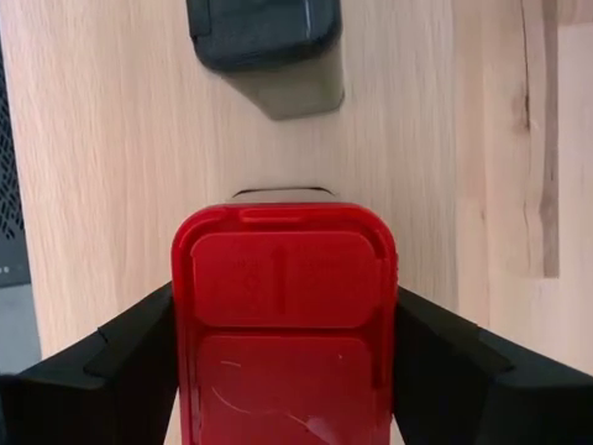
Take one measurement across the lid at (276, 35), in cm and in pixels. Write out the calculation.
Real size ≈ 3.1 cm
Edge pixels: (190, 35), (339, 35)
Size in pixels = 339 − 190 = 149 px
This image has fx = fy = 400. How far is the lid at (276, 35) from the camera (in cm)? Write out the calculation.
Distance = focal length × real size ÷ size in pixels = 400 × 3.1 ÷ 149 = 8.3 cm
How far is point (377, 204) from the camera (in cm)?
15.7
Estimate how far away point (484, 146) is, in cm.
27.5
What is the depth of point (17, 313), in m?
1.263
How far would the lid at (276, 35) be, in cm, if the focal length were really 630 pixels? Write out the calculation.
Distance = focal length × real size ÷ size in pixels = 630 × 3.1 ÷ 149 = 13.1 cm
